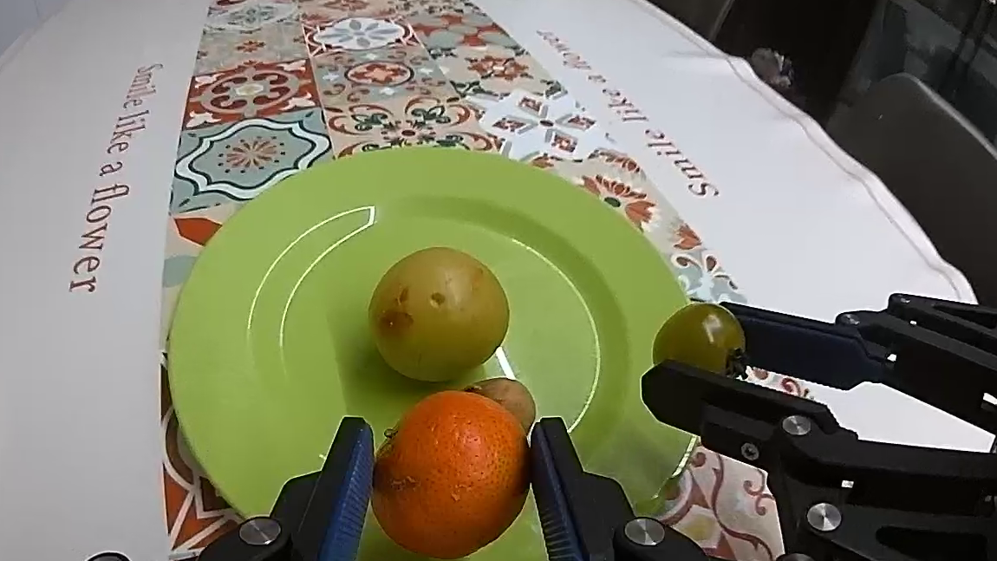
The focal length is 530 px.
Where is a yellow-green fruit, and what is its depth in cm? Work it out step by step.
Position in the image: (439, 312)
Edge pixels: (376, 344), (498, 283)
Size in pixels = √((498 - 376)² + (344 - 283)²) = 136 px
True size ≈ 4.8 cm
Depth = focal length × true size / size in pixels = 530 × 4.8 / 136 = 18.7 cm
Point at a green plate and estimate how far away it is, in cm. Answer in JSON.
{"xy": [271, 351], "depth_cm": 20.1}
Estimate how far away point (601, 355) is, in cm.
21.9
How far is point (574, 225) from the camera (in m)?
0.258
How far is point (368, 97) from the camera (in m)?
0.358
